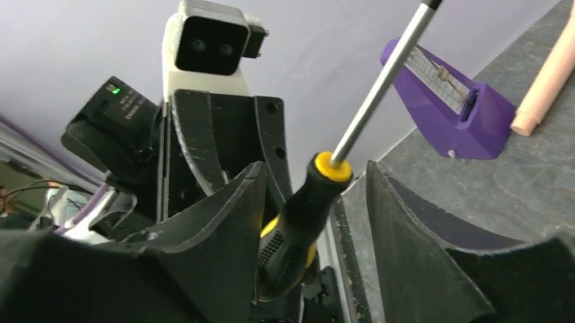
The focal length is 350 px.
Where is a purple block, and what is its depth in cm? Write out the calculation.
Pixel: (461, 112)
Endpoints: (431, 145), (468, 79)
Apparent span = √((468 − 431)² + (145 − 79)²) = 76 px
Physical span ≈ 11.2 cm
Depth = focal length × physical span ÷ apparent span = 350 × 11.2 ÷ 76 = 51.6 cm
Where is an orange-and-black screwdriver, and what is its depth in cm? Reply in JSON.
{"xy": [290, 233], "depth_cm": 14.0}
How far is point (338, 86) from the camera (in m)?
0.666
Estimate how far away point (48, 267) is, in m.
0.035
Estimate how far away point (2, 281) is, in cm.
3.1
